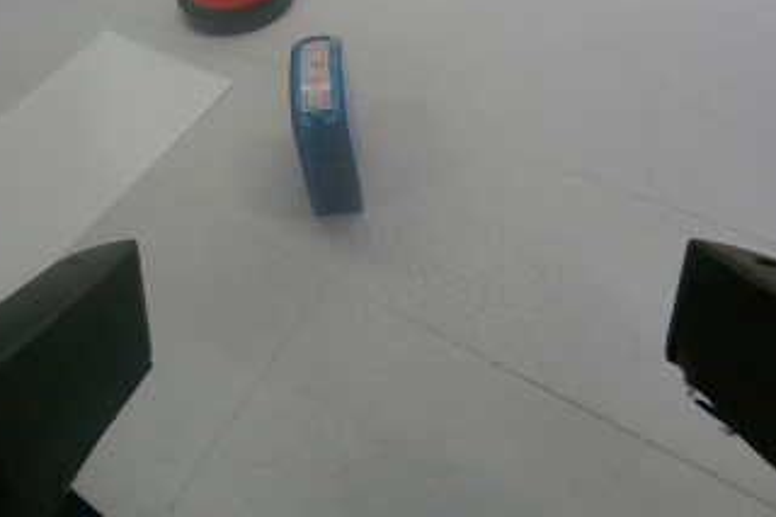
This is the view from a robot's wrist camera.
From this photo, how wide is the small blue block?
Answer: 1.9 centimeters.
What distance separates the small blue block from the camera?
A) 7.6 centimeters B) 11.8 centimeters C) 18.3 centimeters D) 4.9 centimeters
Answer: C
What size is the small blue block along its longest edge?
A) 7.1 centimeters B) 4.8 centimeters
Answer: A
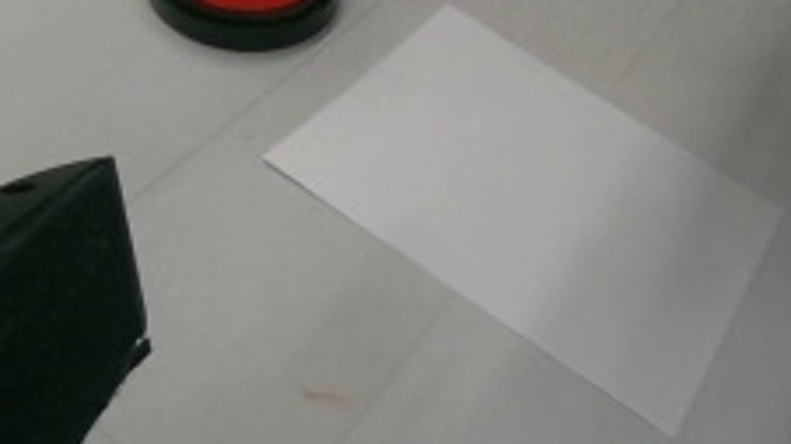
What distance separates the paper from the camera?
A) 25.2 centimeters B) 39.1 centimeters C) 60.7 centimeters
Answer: A
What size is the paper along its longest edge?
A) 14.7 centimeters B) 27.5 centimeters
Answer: A
